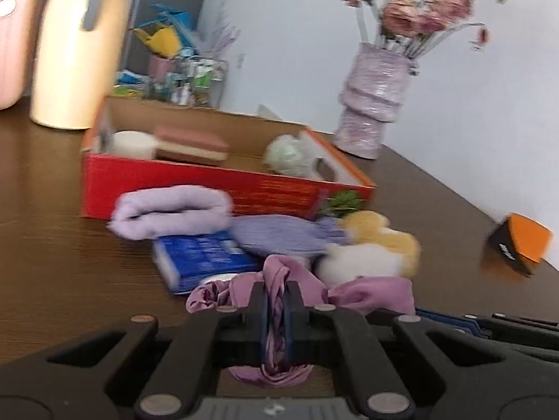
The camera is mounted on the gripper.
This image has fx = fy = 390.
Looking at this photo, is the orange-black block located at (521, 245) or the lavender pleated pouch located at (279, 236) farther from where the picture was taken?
The orange-black block.
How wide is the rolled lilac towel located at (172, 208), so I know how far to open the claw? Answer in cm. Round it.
4 cm.
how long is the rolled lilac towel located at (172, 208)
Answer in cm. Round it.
11 cm.
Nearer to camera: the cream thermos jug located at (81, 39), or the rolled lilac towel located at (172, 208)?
The rolled lilac towel.
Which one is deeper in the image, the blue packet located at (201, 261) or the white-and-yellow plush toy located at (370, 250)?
The white-and-yellow plush toy.
